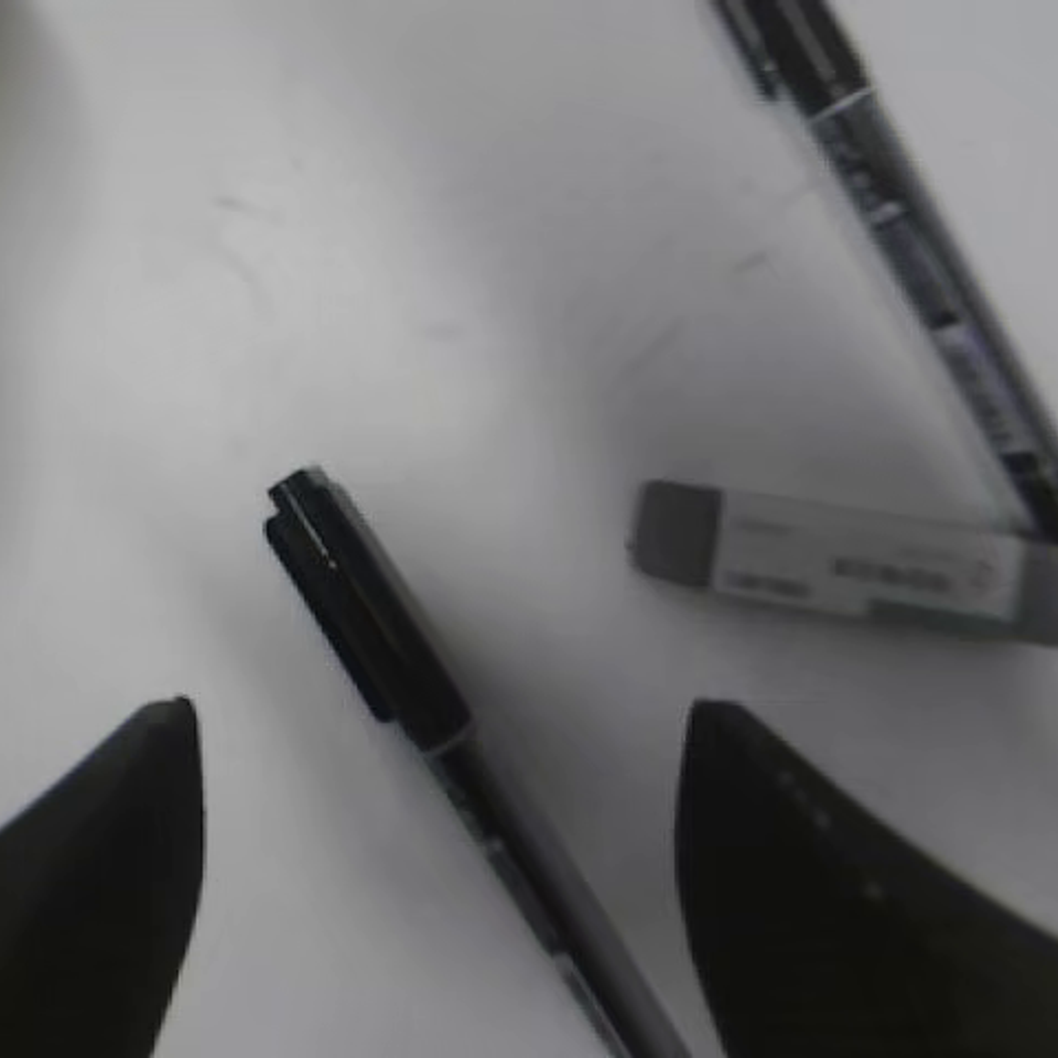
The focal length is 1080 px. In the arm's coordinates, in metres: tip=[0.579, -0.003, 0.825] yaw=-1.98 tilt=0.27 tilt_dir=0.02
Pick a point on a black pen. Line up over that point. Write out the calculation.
Black pen: pixel (340, 571)
Where the gripper would land: (470, 661)
Error right in the picture ≈ -0.020 m
Error up in the picture ≈ 0.016 m
Picture right, in the arm's axes = (cos(yaw), sin(yaw)) = (cos(-1.98), sin(-1.98)) = (-0.398, -0.917)
Picture up, in the arm's axes = (-sin(yaw), cos(yaw)) = (0.917, -0.398)
Move = error right × picture right + error up × picture up = -0.020 × (-0.398, -0.917) + 0.016 × (0.917, -0.398) = (0.023, 0.012) m
New position = tip + move = (0.579, -0.003) + (0.023, 0.012) = (0.602, 0.009) m
Distance to move = √(0.023² + 0.012²) = 0.026 m
Already lined up (within 0.02 m)? 0.026 ≥ 0.02, so no
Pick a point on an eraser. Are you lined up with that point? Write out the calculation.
Eraser: pixel (737, 545)
Where the gripper would land: (470, 661)
Error right in the picture ≈ 0.040 m
Error up in the picture ≈ 0.022 m
Picture right, in the arm's axes = (cos(yaw), sin(yaw)) = (cos(-1.98), sin(-1.98)) = (-0.398, -0.917)
Picture up, in the arm's axes = (-sin(yaw), cos(yaw)) = (0.917, -0.398)
Move = error right × picture right + error up × picture up = 0.040 × (-0.398, -0.917) + 0.022 × (0.917, -0.398) = (0.004, -0.045) m
New position = tip + move = (0.579, -0.003) + (0.004, -0.045) = (0.583, -0.048) m
Distance to move = √(0.004² + (-0.045)²) = 0.045 m
Lined up (within 0.02 m)? 0.045 ≥ 0.02, so no
